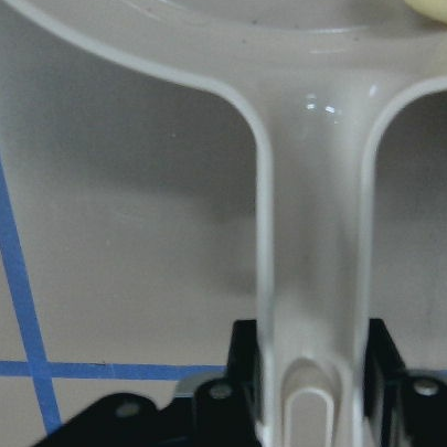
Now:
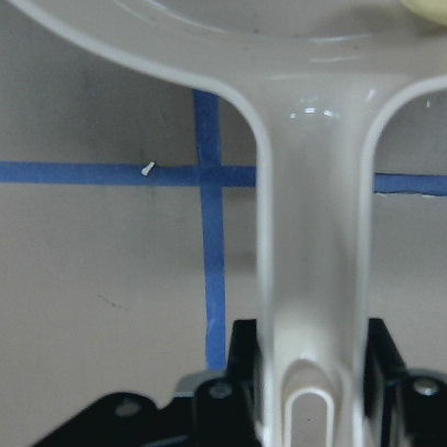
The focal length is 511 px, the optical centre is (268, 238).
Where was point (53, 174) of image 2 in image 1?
hidden
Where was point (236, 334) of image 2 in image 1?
on the gripper
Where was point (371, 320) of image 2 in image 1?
on the gripper
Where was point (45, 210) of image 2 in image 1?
hidden
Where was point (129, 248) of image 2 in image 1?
hidden
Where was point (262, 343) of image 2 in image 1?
moved
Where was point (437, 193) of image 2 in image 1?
out of view
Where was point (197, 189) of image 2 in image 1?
out of view
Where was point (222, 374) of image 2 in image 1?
on the gripper
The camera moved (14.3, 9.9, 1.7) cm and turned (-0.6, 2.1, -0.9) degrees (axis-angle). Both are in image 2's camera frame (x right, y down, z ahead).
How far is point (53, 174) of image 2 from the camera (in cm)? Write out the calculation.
Same point in image 1: hidden, so can't triangulate
Depth by eye ≈ 23.0 cm
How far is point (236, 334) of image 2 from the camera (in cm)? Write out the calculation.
Same point in image 1: it moves with the camera, so can't triangulate
Depth by eye ≈ 14.1 cm
